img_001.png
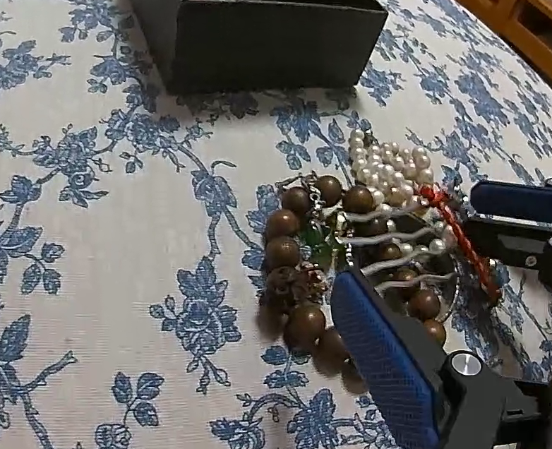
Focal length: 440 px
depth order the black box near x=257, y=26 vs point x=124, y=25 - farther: point x=124, y=25
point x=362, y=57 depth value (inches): 9.8
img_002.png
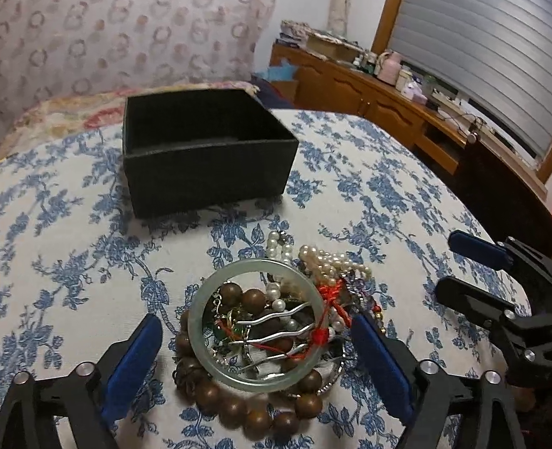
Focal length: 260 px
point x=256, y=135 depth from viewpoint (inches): 9.7
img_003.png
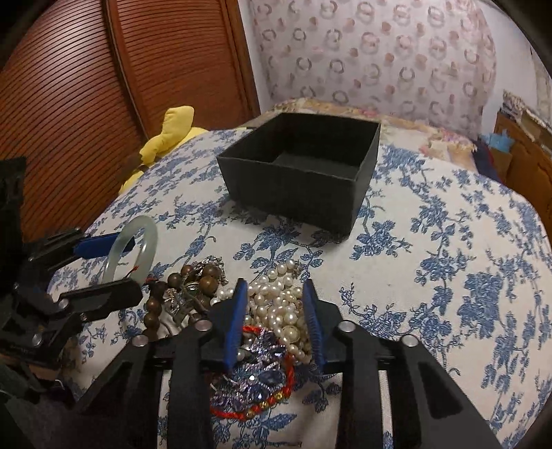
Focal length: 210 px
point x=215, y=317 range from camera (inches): 3.4
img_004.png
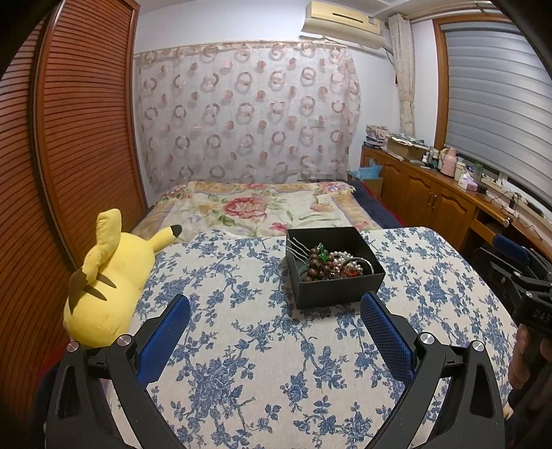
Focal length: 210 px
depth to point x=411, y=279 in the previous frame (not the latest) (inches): 5.3
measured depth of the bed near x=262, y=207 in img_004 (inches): 48.0
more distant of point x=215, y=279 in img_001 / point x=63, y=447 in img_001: point x=215, y=279 in img_001
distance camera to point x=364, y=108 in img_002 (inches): 54.9
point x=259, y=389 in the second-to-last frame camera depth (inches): 3.7
